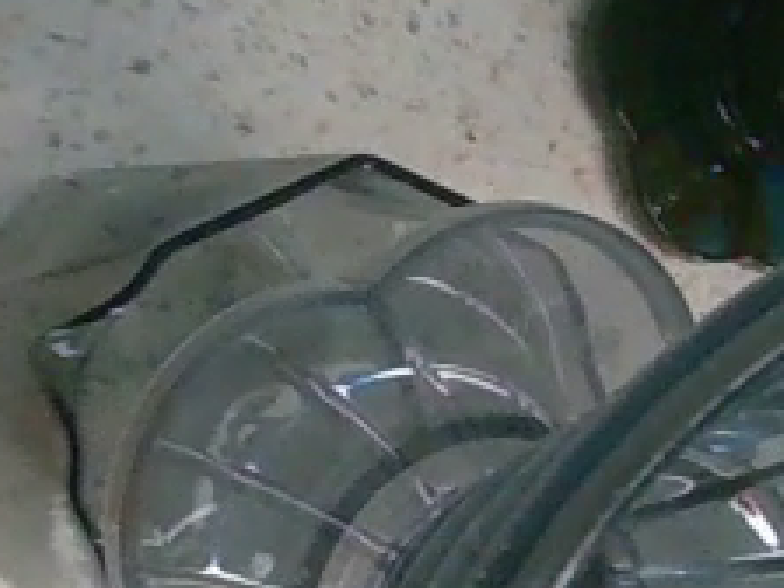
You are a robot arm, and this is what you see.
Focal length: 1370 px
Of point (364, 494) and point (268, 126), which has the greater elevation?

point (364, 494)

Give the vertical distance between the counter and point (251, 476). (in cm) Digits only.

12.4

